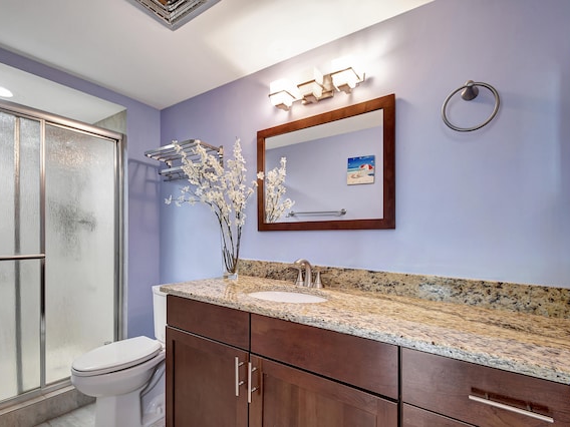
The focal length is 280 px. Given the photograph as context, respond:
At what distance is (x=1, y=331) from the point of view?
1.65m

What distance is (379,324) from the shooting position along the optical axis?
857 mm

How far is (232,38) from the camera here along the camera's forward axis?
1.51 m

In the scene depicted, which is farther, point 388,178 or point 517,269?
point 388,178

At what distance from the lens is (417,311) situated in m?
1.04

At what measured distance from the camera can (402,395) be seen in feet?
2.53

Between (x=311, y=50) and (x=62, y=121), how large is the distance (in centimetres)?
177

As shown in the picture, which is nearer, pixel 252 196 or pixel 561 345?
pixel 561 345

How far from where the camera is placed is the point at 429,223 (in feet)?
4.13

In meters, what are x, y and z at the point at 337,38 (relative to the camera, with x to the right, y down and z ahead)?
(0.28, -0.95, 1.52)

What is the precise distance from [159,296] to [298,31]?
1.87 metres

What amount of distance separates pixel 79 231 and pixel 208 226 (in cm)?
96

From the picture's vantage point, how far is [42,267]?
1.80 meters

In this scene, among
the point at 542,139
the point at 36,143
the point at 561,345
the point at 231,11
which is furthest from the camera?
the point at 36,143

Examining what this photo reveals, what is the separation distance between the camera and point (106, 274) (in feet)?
7.06

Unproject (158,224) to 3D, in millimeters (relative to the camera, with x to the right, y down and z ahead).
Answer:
(-1112, 92, 2393)

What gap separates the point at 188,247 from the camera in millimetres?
2181

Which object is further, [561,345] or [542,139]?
[542,139]

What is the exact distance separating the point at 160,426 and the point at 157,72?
231 centimetres

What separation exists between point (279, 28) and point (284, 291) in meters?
1.36

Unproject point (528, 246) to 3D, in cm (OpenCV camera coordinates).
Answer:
(90, 12, 107)

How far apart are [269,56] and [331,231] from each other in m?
1.11

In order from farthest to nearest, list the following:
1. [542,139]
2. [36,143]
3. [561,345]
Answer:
[36,143], [542,139], [561,345]
